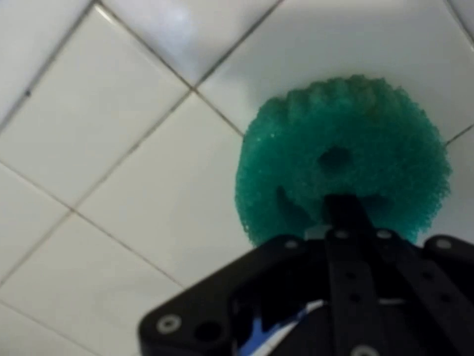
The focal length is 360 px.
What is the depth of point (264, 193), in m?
0.159
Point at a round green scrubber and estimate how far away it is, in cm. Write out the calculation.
Position in the image: (343, 139)
Edge pixels: (239, 162), (446, 157)
Size in pixels = sqrt((446 - 239)^2 + (162 - 157)^2) = 207 px
True size: about 8.9 cm
Depth = focal length * true size / size in pixels = 360 * 8.9 / 207 = 15.5 cm
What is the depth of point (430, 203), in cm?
16.1
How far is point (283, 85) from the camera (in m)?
0.178
